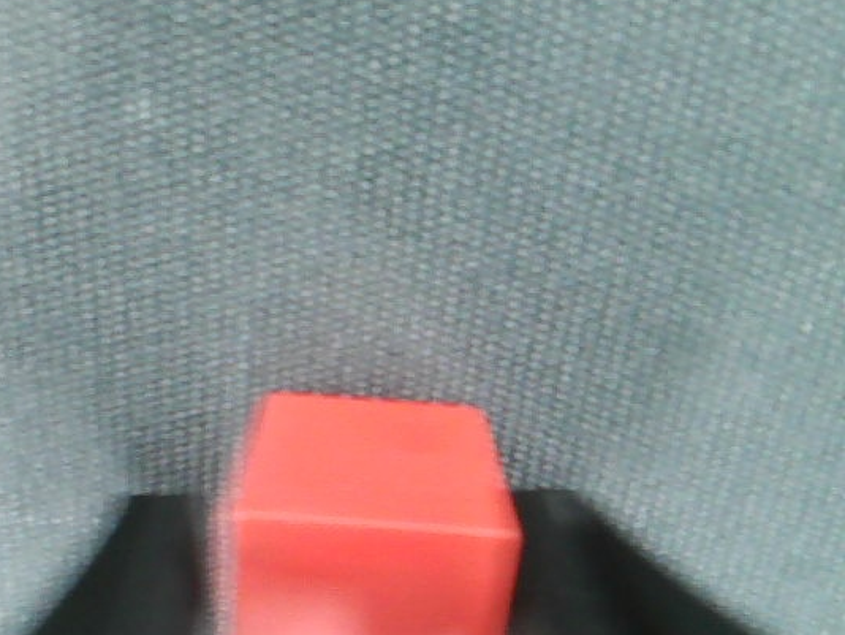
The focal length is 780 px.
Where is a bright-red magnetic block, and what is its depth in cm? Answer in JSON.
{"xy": [367, 510], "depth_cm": 9.0}
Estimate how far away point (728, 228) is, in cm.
10.3
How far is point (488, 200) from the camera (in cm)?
10.3
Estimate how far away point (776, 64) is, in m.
0.095
